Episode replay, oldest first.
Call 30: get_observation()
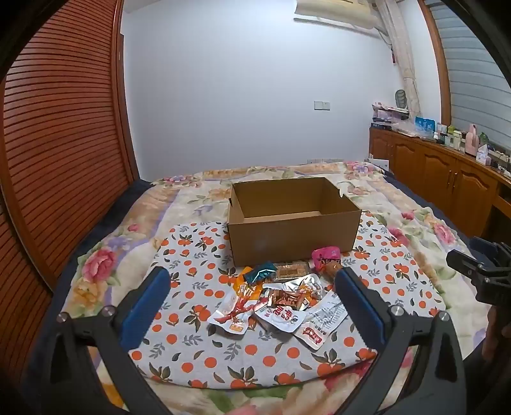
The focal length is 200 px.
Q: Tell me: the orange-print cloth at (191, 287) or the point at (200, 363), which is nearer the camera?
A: The point at (200, 363).
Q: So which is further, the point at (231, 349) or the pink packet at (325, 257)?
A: The pink packet at (325, 257).
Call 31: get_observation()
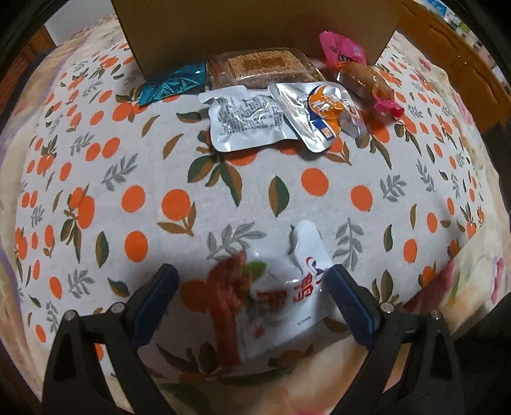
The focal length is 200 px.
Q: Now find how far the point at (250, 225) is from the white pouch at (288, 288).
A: Around 1.8 inches.
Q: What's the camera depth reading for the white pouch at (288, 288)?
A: Around 4.2 inches.
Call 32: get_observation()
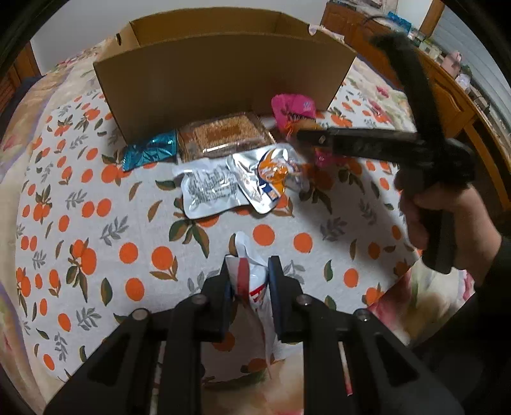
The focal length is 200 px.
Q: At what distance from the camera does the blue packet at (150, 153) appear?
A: Around 7.5 inches.
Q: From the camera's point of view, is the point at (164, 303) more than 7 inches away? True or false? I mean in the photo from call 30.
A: True.
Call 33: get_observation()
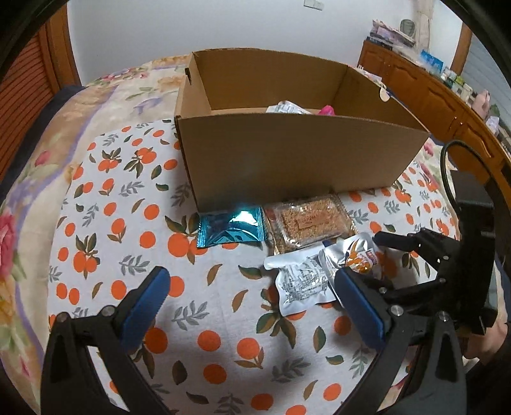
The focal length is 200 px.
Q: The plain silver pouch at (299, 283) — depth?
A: Around 6.6 inches.
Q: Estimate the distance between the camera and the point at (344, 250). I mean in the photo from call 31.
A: Around 4.8 inches.
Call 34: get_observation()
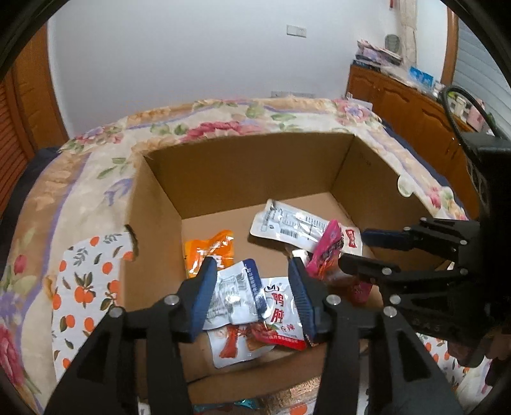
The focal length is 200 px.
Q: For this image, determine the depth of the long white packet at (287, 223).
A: Around 10.6 inches.
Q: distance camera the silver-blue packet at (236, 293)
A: Around 7.5 inches.
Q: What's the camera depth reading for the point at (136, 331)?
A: Around 2.4 inches.
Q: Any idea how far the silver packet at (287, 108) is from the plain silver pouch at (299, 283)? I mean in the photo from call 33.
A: Around 11.4 inches.
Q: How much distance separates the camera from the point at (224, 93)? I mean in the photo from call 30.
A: Around 62.6 inches.
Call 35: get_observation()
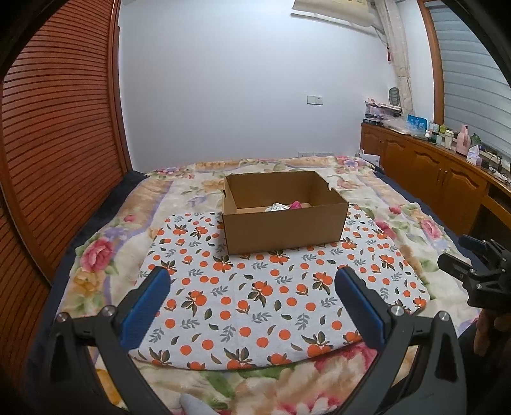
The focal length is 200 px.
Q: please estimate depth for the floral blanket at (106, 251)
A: Around 16.7 inches.
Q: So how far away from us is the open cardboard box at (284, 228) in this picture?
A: Around 18.0 inches.
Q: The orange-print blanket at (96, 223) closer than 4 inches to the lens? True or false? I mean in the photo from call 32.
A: False.
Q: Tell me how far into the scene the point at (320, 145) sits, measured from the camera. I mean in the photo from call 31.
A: Around 5.1 inches.
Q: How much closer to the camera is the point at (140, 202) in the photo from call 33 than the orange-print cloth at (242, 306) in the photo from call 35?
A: 5.4 inches.
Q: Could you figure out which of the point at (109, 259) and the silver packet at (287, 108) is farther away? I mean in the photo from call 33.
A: The silver packet at (287, 108).
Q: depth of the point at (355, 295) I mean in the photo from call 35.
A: Around 3.2 inches.
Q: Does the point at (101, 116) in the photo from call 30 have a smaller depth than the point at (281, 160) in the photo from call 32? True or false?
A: False.
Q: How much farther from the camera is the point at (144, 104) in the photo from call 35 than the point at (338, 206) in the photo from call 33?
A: 51.4 inches.
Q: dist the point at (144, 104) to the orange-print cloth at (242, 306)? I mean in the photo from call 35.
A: Around 79.7 inches.
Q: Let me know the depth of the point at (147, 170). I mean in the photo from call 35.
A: Around 74.4 inches.
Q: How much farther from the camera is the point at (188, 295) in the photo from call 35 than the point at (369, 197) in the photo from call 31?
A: 9.6 inches.
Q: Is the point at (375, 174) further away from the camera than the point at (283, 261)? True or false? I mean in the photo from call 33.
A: True.
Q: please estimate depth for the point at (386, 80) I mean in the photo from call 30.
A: Around 57.9 inches.
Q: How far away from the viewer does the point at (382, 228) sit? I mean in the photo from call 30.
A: Around 21.0 inches.
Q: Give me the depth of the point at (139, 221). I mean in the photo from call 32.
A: Around 6.7 inches.
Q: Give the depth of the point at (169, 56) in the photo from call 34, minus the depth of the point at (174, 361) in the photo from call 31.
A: 34.1 inches.
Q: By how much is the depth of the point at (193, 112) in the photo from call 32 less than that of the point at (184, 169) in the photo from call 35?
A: 35.5 inches.
